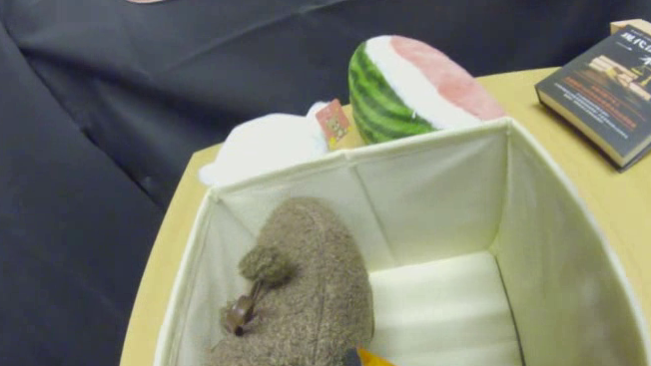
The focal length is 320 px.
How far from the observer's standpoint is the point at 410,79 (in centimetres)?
28.0

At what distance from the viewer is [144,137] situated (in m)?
0.661

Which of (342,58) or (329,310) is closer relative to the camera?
(329,310)

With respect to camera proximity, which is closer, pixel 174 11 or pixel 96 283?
pixel 174 11

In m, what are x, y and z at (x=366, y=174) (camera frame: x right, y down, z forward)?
(0.025, -0.006, 0.195)

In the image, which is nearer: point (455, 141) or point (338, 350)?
point (338, 350)

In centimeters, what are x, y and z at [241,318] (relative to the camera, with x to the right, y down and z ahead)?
(-3.9, 7.0, 13.0)

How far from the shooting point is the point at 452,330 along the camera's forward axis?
221 millimetres

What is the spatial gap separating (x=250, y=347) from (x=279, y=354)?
0.56 inches

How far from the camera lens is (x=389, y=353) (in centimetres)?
22.5

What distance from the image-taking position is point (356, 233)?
9.47 inches

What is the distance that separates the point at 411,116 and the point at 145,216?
0.725 meters

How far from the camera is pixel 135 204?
0.703m

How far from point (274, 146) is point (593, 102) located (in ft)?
1.335

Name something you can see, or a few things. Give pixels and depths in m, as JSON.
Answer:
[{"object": "storage box", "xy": [573, 285], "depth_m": 0.111}, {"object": "watermelon-slice plush", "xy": [417, 85], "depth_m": 0.274}]

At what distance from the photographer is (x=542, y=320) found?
14.7 centimetres

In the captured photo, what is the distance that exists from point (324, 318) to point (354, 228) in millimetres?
111

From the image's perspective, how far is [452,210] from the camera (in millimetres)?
217
